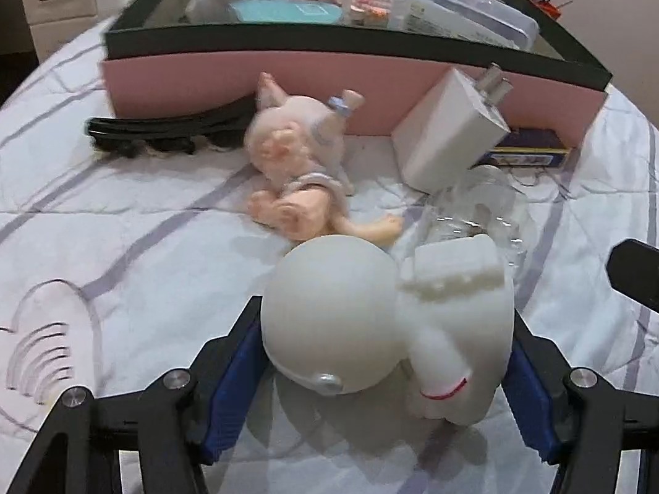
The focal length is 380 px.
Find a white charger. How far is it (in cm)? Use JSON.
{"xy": [447, 137], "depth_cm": 15.9}
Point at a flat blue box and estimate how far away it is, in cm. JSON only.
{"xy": [534, 153], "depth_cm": 20.0}
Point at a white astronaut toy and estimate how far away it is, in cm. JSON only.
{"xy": [336, 323], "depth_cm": 8.6}
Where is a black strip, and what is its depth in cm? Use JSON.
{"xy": [157, 128], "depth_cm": 15.2}
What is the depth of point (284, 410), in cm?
10.1
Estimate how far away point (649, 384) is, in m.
0.12
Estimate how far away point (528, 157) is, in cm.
20.2
